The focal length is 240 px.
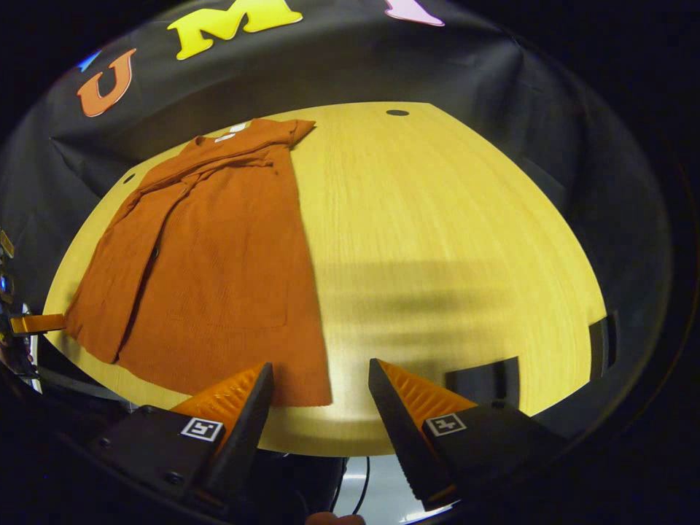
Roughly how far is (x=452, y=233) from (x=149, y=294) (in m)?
0.334

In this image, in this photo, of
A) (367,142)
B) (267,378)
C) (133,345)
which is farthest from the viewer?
(367,142)

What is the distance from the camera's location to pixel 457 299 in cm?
17.5

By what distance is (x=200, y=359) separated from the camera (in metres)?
0.150

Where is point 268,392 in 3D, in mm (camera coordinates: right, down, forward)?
(-46, 89, 114)

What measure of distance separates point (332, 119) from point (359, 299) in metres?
0.483

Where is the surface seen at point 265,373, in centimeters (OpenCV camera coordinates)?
(-4.9, 7.7, 12.0)

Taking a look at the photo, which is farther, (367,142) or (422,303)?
(367,142)

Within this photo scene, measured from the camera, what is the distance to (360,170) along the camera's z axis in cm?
29.3

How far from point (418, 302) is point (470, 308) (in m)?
0.046

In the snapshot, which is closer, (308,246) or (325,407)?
(325,407)

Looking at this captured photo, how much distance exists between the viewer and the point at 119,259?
0.721ft

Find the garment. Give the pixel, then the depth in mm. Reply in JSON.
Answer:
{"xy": [216, 255], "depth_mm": 217}

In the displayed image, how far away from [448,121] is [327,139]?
12.09 inches

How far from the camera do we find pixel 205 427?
52 mm

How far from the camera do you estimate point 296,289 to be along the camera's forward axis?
0.625ft

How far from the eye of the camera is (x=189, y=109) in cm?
43.0

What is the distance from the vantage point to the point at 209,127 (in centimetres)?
52.9

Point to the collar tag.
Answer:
(232,130)
